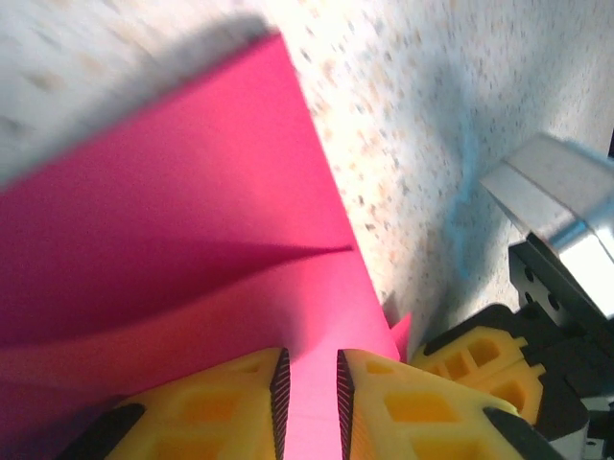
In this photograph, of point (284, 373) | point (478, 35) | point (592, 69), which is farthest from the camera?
point (592, 69)

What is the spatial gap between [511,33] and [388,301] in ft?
0.428

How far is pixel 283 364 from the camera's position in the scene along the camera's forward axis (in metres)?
0.082

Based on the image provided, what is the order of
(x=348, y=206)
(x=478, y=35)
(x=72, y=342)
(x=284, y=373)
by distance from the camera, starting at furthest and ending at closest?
1. (x=478, y=35)
2. (x=348, y=206)
3. (x=284, y=373)
4. (x=72, y=342)

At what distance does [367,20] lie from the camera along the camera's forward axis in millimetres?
94

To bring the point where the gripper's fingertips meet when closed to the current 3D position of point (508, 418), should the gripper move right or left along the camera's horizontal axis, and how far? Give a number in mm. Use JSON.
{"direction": "right", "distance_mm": 31}

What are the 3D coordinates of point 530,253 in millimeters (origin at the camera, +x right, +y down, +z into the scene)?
(93, 10, 155)

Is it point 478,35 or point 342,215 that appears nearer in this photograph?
point 342,215

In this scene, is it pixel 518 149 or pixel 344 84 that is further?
pixel 518 149

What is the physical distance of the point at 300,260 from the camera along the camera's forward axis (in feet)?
0.304

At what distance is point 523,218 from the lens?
0.325 ft

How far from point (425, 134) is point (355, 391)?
3.59 inches

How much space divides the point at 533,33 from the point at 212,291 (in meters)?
0.199

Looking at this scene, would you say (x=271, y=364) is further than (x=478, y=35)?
No

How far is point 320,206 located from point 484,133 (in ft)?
0.354

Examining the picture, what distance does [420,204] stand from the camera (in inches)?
5.30

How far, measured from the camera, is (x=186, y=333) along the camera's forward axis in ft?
0.244

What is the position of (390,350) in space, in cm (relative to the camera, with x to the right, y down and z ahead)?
(3.0, 4.4, 13.5)

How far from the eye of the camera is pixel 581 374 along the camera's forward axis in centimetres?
11.6

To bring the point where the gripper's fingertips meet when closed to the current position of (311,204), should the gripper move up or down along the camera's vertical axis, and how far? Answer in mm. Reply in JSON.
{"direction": "up", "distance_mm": 40}

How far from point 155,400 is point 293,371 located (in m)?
0.045

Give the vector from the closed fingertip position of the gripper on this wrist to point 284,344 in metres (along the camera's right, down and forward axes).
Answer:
(-0.007, -0.005, 0.003)

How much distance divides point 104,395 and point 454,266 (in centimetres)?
14.8

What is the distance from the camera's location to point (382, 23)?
0.098 metres

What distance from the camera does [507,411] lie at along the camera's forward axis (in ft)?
0.198

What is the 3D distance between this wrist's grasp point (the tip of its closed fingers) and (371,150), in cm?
6.1

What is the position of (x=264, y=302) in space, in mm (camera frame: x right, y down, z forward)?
(-10, 17, 87)
